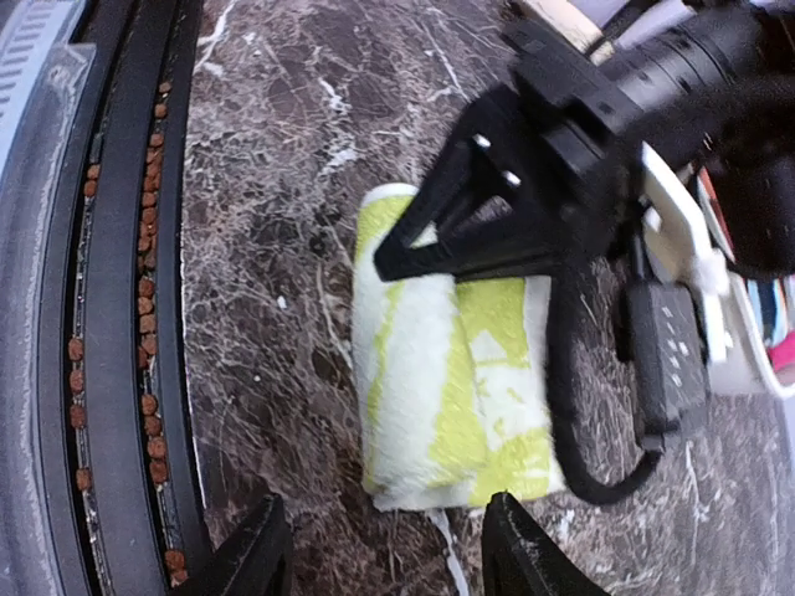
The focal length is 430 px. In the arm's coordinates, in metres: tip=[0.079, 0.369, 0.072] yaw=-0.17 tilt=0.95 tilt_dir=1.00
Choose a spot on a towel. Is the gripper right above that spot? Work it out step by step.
Towel: pixel (449, 354)
Spot straight below the gripper: (304, 497)
Gap right in the picture: about 0.034 m
Gap up in the picture: about 0.049 m
Picture right, in the arm's axes = (cos(yaw), sin(yaw)) = (cos(-0.17), sin(-0.17)) = (0.986, -0.169)
Picture up, in the arm's axes = (-sin(yaw), cos(yaw)) = (0.169, 0.986)
Move = gap right * picture right + gap up * picture up = 0.034 * (0.986, -0.169) + 0.049 * (0.169, 0.986) = (0.042, 0.043) m
New position = tip + move = (0.079, 0.369) + (0.042, 0.043) = (0.121, 0.412) m
Distance to move = sqrt(0.042^2 + 0.043^2) = 0.060 m
Lined up (within 0.02 m)? 0.060 >= 0.02, so no
